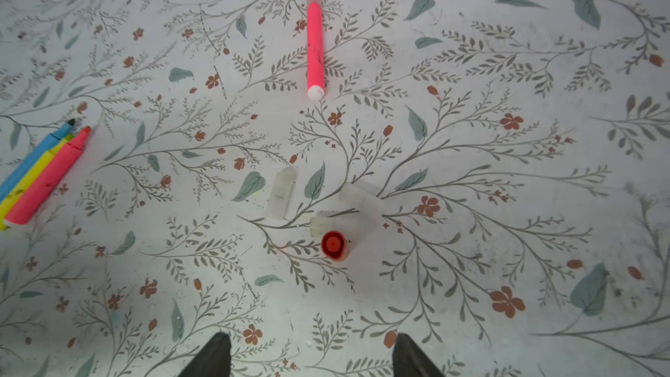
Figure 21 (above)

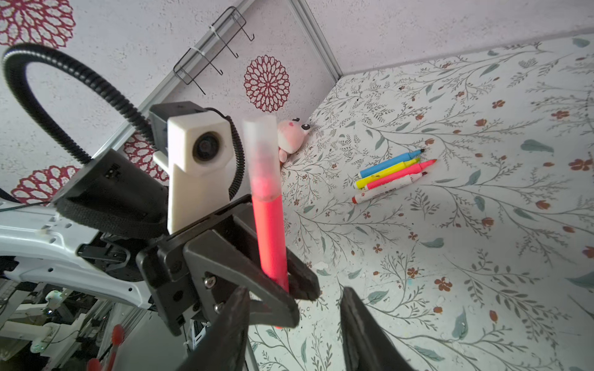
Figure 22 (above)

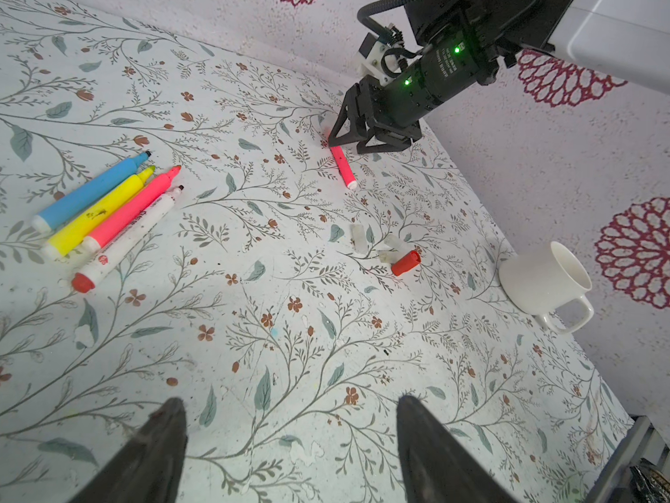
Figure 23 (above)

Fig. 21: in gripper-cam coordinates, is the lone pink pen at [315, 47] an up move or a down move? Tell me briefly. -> Up in the wrist-cam view.
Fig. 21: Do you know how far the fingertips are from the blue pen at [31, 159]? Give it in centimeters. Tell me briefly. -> 36.5 cm in a straight line.
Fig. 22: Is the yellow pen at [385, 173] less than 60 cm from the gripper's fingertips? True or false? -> True
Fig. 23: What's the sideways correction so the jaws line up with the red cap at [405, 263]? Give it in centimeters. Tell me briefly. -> Best guess: 14.7 cm right.
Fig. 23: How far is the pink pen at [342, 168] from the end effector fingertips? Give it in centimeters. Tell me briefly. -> Roughly 40.7 cm.
